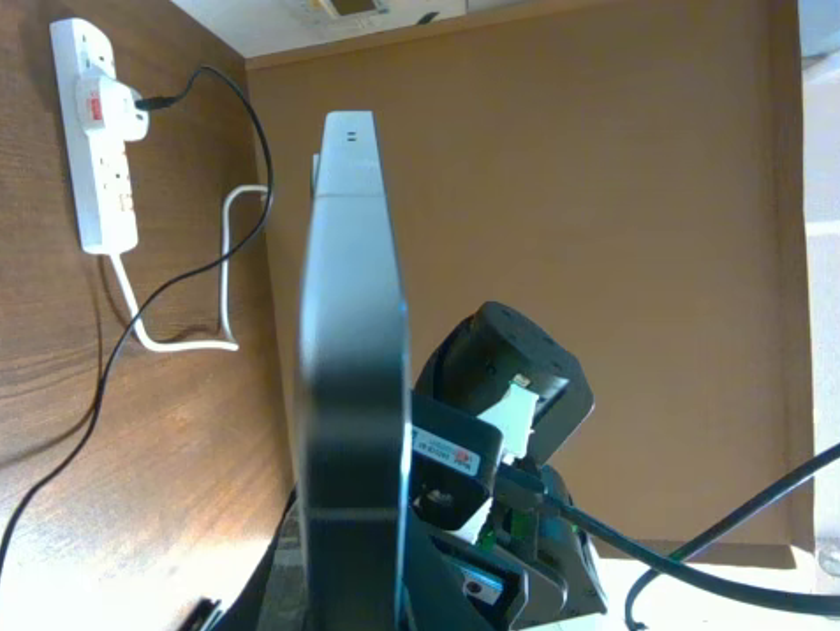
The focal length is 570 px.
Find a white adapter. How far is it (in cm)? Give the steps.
Location: (103, 120)
Opposite edges: (65, 140), (147, 128)
Span in pixels = √((147 - 65)² + (140 - 128)²) = 83 px
Real span ≈ 7.1 cm
Depth = focal length × real span / span in pixels = 570 × 7.1 / 83 = 48.8 cm
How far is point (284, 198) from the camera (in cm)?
96.2
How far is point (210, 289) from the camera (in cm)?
76.5
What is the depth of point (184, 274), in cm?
70.0
